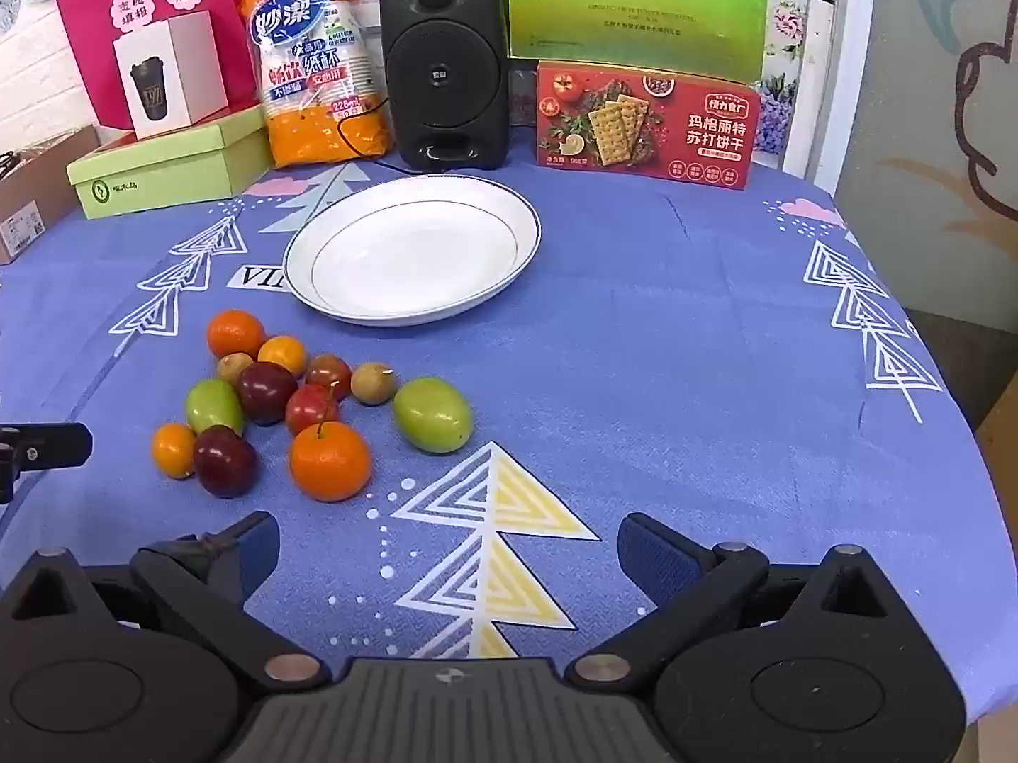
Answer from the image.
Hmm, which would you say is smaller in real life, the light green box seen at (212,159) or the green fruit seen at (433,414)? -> The green fruit.
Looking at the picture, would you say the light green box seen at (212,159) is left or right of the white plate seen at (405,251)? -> Left.
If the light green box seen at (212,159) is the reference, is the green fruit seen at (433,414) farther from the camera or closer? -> Closer.
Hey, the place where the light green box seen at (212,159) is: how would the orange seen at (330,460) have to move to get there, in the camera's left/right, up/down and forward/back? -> Left 21.0 cm, up 28.7 cm, forward 26.6 cm.
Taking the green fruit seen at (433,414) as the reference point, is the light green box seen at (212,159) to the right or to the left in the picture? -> Left.
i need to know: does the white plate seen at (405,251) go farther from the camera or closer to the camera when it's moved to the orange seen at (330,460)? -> Closer.
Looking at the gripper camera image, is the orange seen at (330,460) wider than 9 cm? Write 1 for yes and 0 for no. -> 0
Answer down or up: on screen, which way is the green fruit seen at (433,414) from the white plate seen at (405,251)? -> Down.
